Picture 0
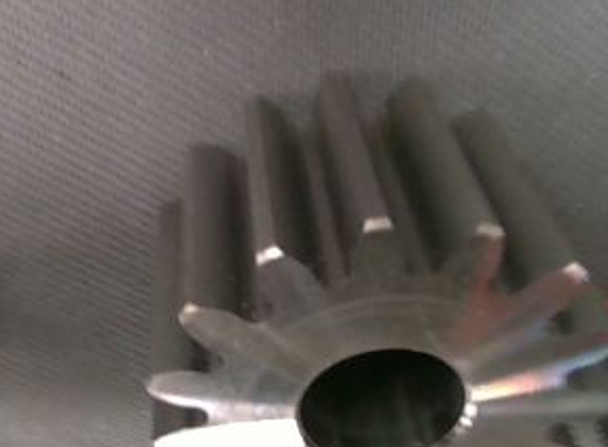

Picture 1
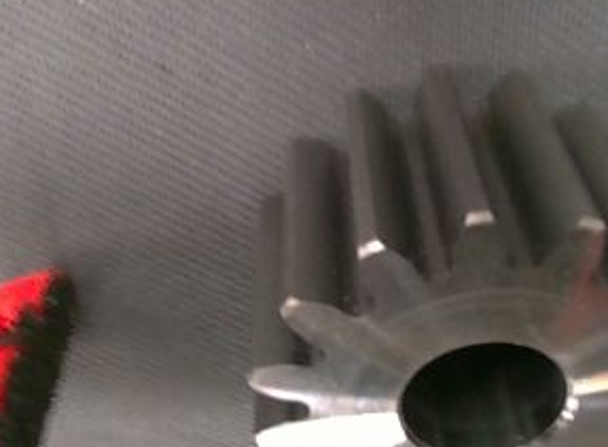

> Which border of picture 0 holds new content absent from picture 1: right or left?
right
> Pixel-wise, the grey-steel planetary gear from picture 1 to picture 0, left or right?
left
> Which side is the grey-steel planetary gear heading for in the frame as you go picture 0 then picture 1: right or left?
right
